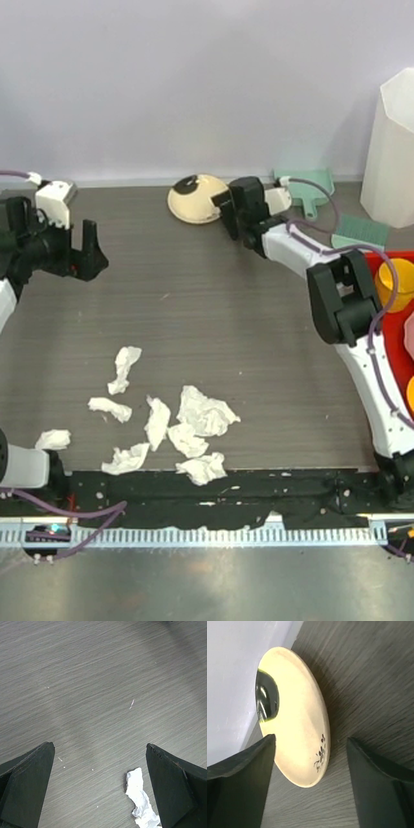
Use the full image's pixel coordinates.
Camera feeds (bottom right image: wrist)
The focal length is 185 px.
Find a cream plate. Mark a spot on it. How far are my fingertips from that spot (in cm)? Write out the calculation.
Where the fingertips would meet: at (310, 741), depth ≈ 14.9 cm
Cream plate: at (296, 719), depth ≈ 19.2 cm
Forward = object depth - fingertip depth = 19.2 - 14.9 = 4.3 cm
Right of the fingertips ≈ -1.5 cm
Down from the fingertips ≈ -1.8 cm
Total distance = sqrt(forward^2 + right^2 + down^2) = sqrt(4.3^2 + (-1.5)^2 + (-1.8)^2) = 4.9 cm
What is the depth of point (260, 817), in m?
0.115
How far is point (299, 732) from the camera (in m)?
0.193
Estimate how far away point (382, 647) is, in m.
0.112
